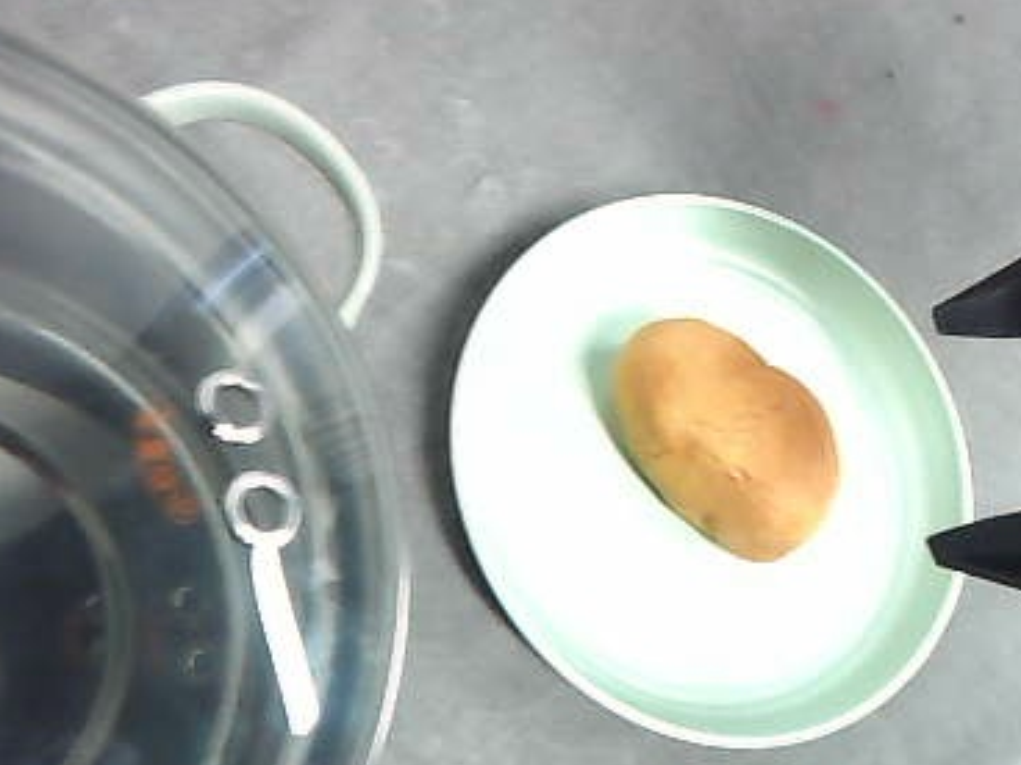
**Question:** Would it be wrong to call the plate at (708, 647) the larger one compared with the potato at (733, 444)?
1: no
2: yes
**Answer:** 1

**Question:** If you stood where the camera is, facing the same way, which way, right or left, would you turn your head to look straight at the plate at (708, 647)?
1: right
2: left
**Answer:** 1

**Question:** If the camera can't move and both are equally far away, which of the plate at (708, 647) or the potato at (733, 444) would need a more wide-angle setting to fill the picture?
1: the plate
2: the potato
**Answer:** 1

